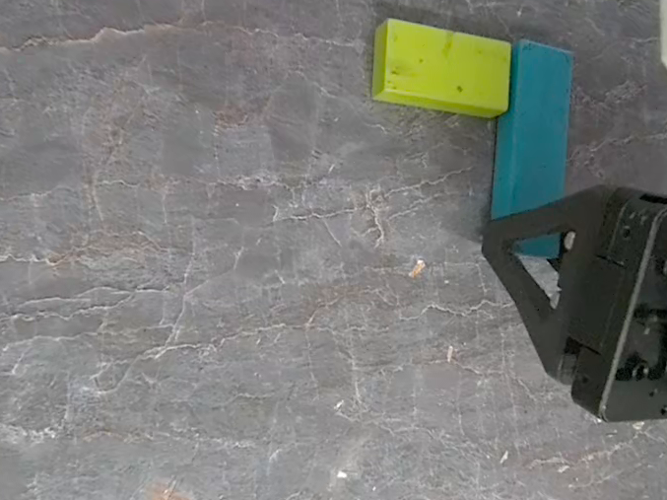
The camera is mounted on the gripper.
Not the length, the width: how wide is the small yellow block located at <435, 69> in mm? Number only. 32
How far into the scene is the small yellow block located at <435, 69>, counting from the camera in mm? Number only. 284
